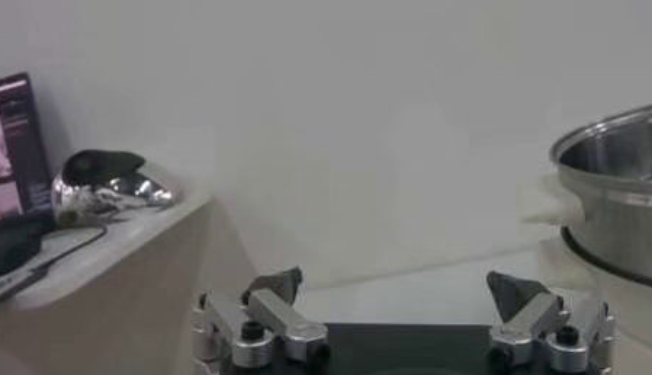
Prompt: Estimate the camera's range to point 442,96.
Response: Approx. 692mm.

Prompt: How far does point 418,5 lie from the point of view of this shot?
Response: Approx. 672mm.

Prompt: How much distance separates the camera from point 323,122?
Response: Approx. 738mm.

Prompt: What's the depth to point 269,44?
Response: Approx. 729mm.

